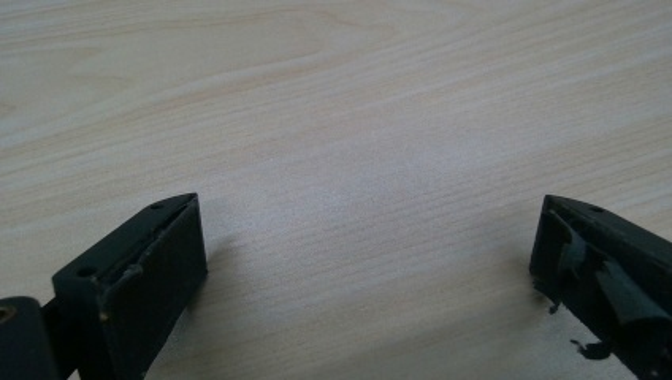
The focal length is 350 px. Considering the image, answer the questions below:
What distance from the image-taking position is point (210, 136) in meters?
0.119

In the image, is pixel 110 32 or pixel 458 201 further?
pixel 110 32

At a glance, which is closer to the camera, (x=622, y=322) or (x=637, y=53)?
(x=622, y=322)

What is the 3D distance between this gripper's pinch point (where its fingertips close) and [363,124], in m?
0.031

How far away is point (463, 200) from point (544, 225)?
2.8 cm

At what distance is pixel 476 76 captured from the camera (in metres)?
0.130

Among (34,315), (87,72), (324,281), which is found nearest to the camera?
(34,315)

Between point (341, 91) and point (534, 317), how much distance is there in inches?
3.74

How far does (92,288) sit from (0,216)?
86 mm

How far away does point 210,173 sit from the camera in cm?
11.3

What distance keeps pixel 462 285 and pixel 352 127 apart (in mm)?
62

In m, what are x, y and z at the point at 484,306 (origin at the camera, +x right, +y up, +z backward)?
(0.041, -0.032, -0.094)

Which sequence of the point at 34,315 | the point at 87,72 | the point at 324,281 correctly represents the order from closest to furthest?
1. the point at 34,315
2. the point at 324,281
3. the point at 87,72

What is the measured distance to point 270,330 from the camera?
9.2 centimetres

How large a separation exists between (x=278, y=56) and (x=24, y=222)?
10.2cm

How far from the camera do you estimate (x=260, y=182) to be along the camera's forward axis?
0.111 metres

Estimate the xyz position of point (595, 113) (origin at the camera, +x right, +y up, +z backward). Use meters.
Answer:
(0.092, 0.028, -0.121)

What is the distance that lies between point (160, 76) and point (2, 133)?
0.057 meters

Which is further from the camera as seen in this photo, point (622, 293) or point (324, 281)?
point (324, 281)

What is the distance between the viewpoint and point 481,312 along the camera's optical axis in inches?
3.69

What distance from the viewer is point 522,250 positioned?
101mm

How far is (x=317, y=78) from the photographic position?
130 mm

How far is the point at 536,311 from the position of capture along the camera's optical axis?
94 millimetres

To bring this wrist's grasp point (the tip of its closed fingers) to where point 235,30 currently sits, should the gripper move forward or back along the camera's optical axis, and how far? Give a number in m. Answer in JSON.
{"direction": "forward", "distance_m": 0.028}

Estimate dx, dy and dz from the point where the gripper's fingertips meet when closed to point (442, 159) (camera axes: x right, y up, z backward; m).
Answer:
(0.026, 0.018, -0.001)

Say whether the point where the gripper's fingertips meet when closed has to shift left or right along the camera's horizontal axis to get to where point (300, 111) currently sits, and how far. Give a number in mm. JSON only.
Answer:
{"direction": "left", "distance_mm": 22}

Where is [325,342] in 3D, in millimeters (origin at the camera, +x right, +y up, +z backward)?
(-3, -40, -91)
